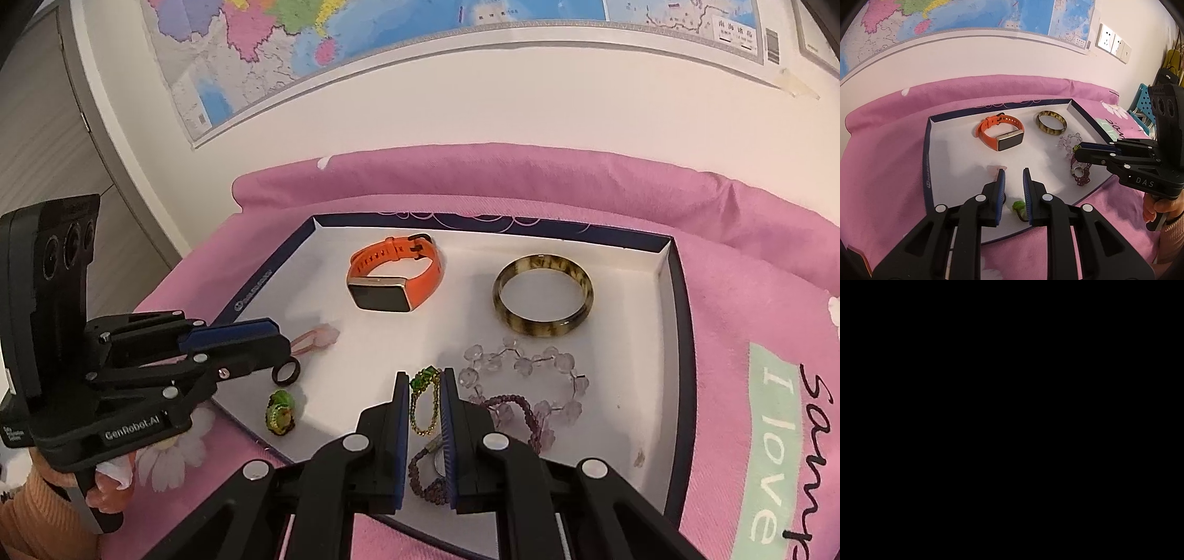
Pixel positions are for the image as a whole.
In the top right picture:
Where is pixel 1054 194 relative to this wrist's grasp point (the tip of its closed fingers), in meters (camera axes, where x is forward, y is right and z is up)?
(0.023, 0.053, -0.036)

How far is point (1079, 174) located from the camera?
6.92 inches

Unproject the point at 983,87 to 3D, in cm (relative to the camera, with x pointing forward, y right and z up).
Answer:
(26.9, -6.6, 11.3)

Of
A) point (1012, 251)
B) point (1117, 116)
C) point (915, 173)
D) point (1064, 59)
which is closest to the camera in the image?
point (1012, 251)

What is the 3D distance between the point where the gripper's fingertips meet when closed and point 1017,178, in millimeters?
36

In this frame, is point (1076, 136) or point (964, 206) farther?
point (1076, 136)

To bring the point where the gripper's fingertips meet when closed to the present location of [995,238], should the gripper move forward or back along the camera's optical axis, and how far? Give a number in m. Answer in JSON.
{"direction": "back", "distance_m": 0.021}

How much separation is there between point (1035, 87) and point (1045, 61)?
3.01 inches

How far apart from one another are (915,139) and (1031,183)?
19.1 centimetres

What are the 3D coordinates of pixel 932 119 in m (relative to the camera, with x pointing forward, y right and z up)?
(0.182, -0.130, 0.031)

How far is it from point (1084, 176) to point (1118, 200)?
8.3 cm

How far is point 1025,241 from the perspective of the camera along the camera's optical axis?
0.364 feet

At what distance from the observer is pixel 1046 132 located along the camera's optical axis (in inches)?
8.93

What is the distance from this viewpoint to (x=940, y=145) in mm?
176

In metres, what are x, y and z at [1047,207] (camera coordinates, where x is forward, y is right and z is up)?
(0.071, 0.021, -0.042)

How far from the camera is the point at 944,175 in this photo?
0.484ft

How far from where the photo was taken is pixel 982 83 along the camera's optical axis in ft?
0.871

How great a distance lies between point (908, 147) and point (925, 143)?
5.2 cm

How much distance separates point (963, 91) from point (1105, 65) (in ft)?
1.576

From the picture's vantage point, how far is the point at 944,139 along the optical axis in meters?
0.184

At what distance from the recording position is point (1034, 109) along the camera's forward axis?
0.833 feet

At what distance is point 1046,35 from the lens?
0.767ft

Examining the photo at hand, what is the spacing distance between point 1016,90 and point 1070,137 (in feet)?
0.542

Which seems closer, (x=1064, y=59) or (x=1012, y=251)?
(x=1012, y=251)

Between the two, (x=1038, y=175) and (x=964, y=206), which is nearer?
(x=964, y=206)

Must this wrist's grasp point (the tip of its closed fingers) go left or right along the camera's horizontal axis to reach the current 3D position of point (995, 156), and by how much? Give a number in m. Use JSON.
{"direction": "left", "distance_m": 0.025}

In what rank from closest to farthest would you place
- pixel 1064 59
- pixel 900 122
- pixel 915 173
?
pixel 915 173
pixel 900 122
pixel 1064 59
